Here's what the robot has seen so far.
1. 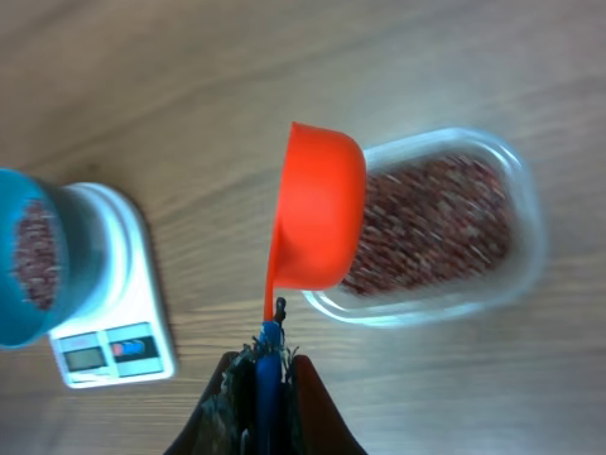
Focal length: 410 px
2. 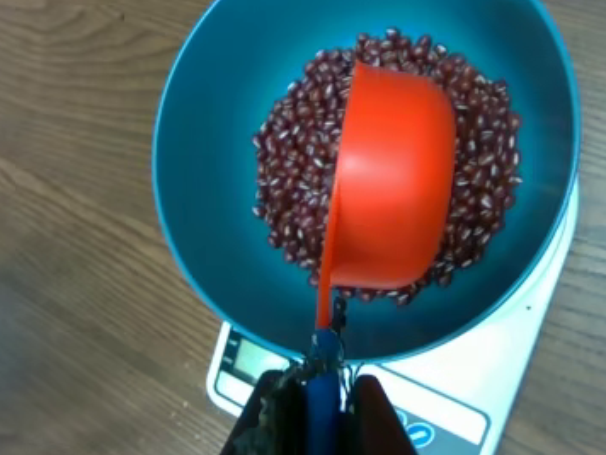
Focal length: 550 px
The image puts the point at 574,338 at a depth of 259 millimetres.
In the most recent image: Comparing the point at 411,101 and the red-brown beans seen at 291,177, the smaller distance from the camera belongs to the point at 411,101.
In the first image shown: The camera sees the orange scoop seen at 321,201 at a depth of 139 millimetres.
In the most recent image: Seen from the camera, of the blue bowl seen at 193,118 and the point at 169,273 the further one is the point at 169,273.
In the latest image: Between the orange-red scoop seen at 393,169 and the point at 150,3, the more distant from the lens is the point at 150,3.
